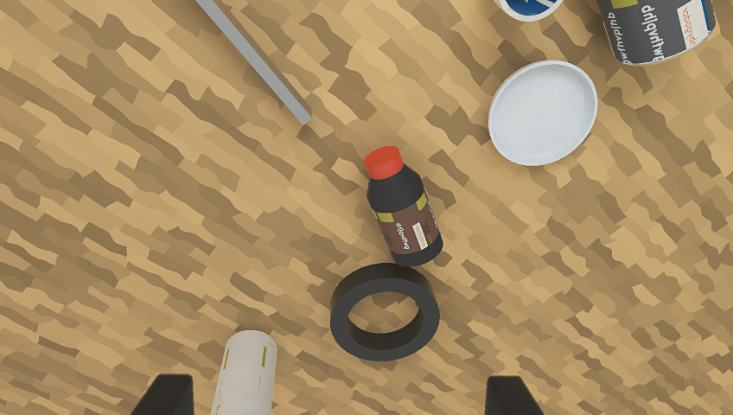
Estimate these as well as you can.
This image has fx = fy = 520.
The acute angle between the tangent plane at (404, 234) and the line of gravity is 79°.
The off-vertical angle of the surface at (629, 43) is 29°.
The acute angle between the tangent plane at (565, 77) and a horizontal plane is 0°.
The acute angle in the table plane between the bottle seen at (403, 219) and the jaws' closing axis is 68°.
